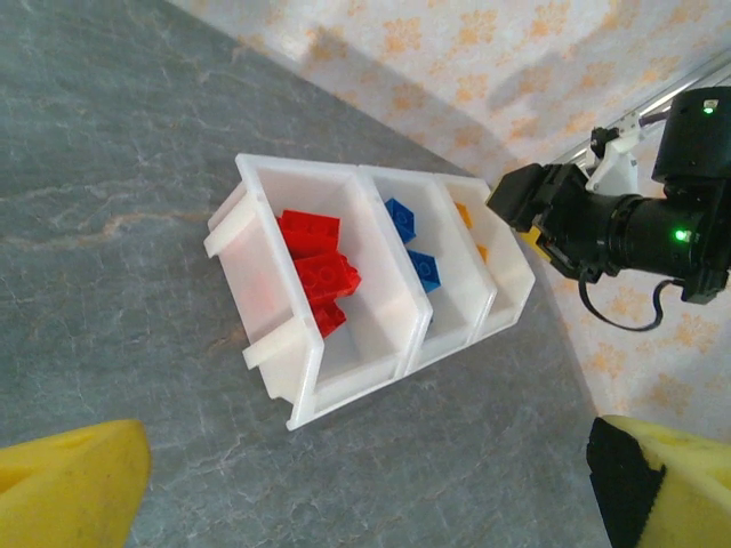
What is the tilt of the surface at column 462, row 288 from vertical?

around 4 deg

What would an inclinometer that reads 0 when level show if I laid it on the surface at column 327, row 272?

around 15 deg

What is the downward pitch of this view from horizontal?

around 39 deg

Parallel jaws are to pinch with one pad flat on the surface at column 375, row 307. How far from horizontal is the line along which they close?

around 2 deg

